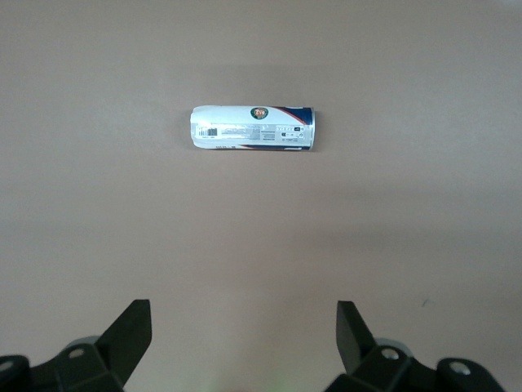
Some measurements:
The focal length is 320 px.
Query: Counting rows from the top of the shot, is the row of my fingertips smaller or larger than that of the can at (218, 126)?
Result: The row number is larger for the fingertips.
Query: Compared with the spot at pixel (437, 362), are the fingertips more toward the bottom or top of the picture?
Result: The fingertips are nearer the top of the picture than the spot at pixel (437, 362).
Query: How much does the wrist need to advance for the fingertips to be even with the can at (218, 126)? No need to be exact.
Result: The can at (218, 126) is 15 inches ahead.
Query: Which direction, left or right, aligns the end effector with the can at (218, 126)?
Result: Confirmed: left.
